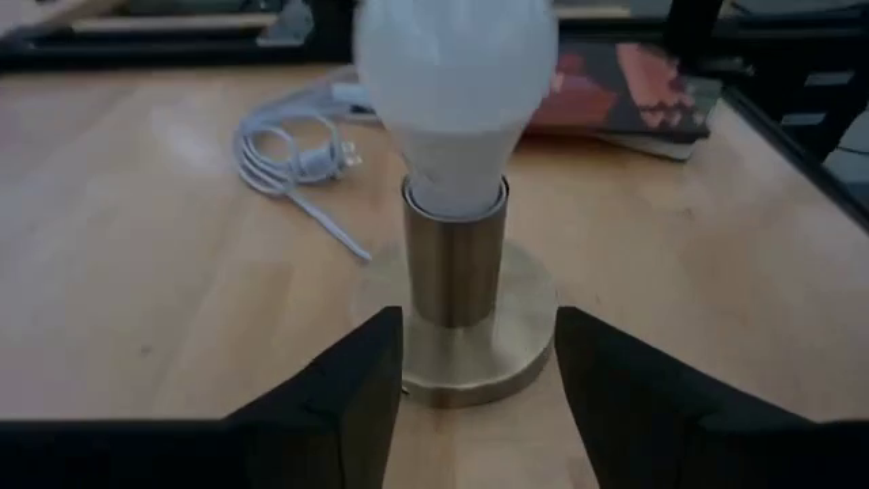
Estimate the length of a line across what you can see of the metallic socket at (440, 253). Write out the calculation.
Real span ≈ 3.7 cm
Endpoints: (408, 253), (501, 253)
Span in pixels = 501 - 408 = 93 px
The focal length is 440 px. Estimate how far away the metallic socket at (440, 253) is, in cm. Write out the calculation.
Distance = focal length × real span / span in pixels = 440 × 3.7 / 93 = 17.5 cm
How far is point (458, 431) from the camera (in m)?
0.176
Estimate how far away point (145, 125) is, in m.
0.370
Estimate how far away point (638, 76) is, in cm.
36.0
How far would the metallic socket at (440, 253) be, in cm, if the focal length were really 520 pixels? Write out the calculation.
Distance = focal length × real span / span in pixels = 520 × 3.7 / 93 = 20.7 cm
